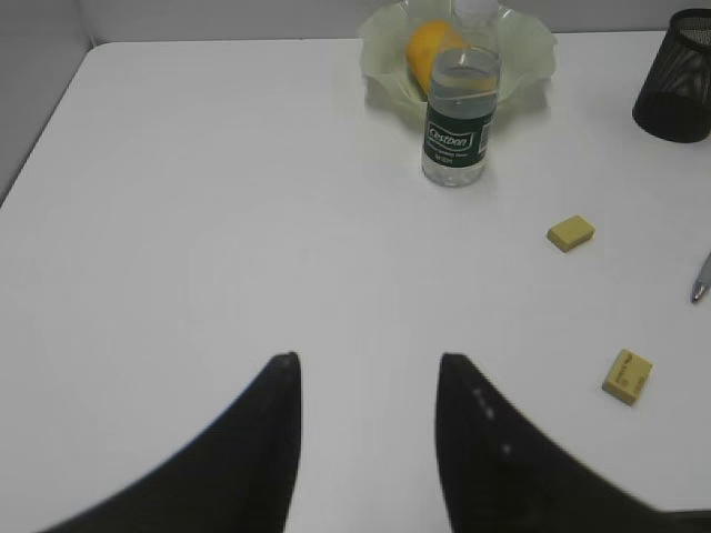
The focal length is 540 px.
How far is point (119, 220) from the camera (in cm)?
48.2
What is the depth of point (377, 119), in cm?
57.5
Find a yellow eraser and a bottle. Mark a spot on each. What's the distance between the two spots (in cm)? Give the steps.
Yellow eraser: pixel (626, 380), depth ≈ 36.6 cm
Bottle: pixel (462, 97), depth ≈ 44.1 cm
Gap in the image plane ≈ 22.9 cm
Depth gap = 44.1 − 36.6 = 7.5 cm
Total distance = √(gap in the image plane² + depth gap²) = √(22.9² + 7.5²) = 24.1 cm
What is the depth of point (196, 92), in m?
0.610
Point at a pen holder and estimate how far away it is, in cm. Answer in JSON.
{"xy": [672, 108], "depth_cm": 52.9}
